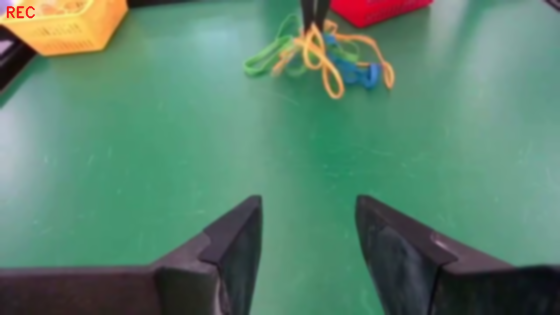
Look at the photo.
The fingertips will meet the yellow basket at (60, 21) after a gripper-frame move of 28.9 cm left, 9.9 cm up and 29.2 cm forward.
